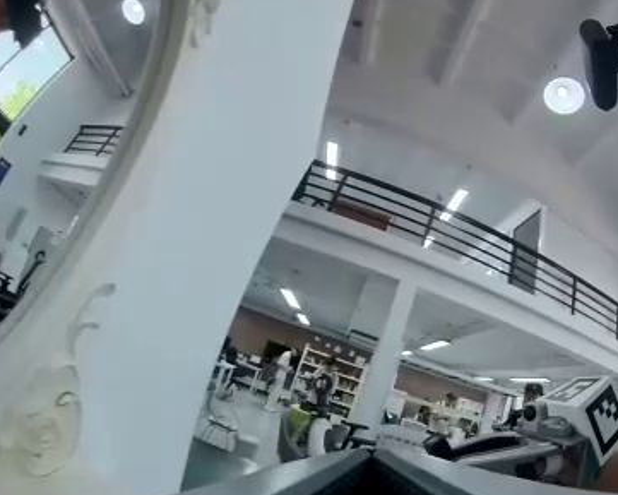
[request] is the camera less than 2 metres away from point (425,211)
(yes/no)
[reply] no
[request] I want to know how far point (350,190) is from point (425,211). [m]
[reply] 1.06 metres
[request] How far is it from point (156,180) over to point (499,101)? [m]
[reply] 5.14 metres
[request] Camera distance of point (350,190)? [m]
[reply] 3.55 metres
[request] Give the depth of point (521,134) relative to the camera. [m]
[reply] 3.51 metres
